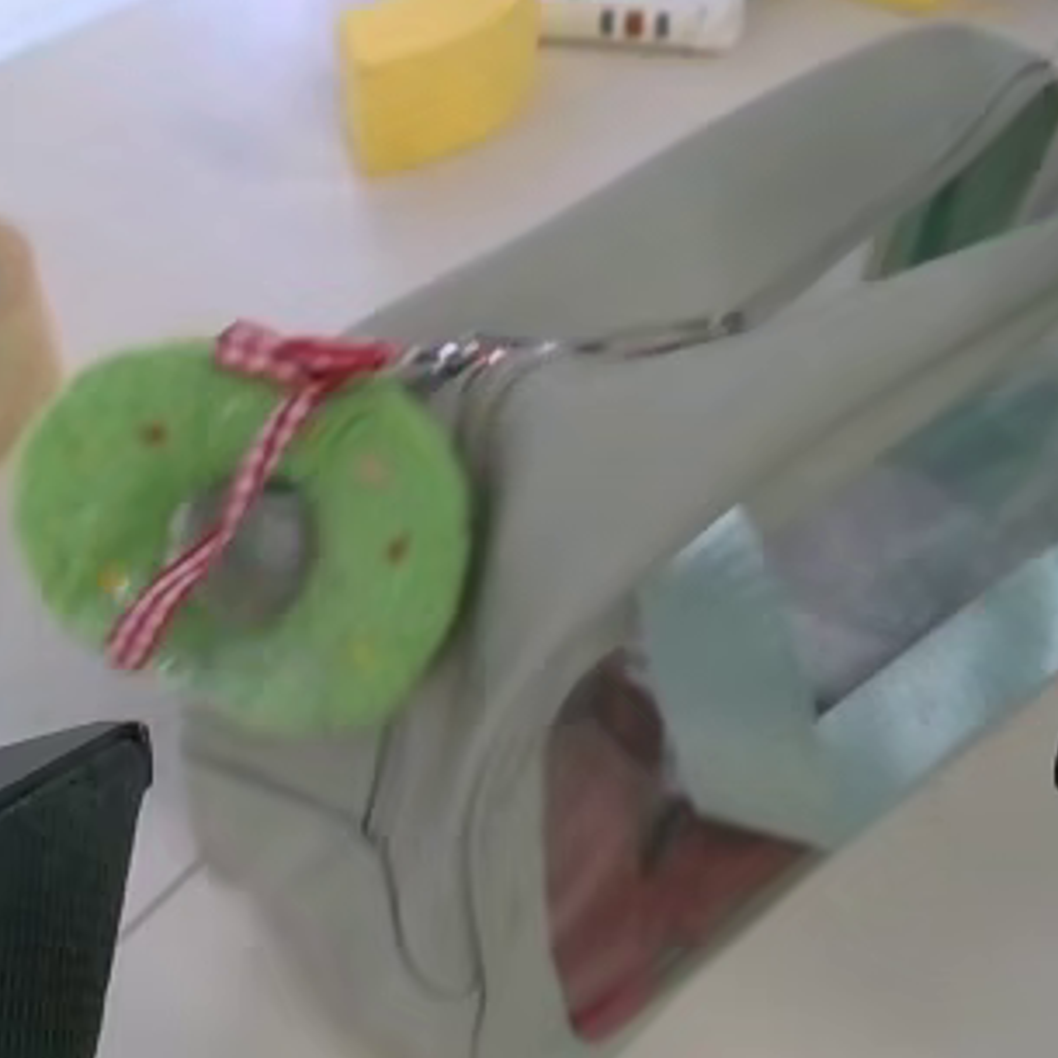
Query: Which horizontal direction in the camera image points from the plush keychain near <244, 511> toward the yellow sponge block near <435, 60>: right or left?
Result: right
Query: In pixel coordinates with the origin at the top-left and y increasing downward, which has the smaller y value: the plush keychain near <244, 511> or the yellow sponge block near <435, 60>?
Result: the yellow sponge block
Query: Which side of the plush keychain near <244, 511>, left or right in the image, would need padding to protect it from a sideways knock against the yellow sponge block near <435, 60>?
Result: right
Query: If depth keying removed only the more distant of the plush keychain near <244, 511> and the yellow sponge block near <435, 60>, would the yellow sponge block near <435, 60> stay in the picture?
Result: no
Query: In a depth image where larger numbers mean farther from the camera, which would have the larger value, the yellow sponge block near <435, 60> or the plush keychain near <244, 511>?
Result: the yellow sponge block
